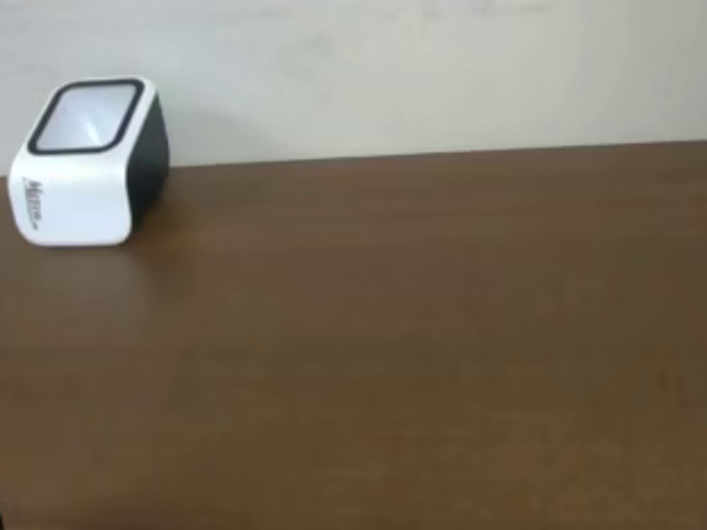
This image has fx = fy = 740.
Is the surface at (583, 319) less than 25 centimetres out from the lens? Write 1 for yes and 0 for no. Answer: 0
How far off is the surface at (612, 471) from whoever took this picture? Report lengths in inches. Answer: Roughly 12.5 inches.
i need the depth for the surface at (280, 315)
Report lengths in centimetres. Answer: The camera is 44.4 centimetres from the surface at (280, 315).
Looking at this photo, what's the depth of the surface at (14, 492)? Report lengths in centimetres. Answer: Somewhere near 33.9 centimetres.
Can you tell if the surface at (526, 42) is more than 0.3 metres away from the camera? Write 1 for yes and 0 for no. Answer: 1
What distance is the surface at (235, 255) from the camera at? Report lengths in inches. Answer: Roughly 20.1 inches from the viewpoint.
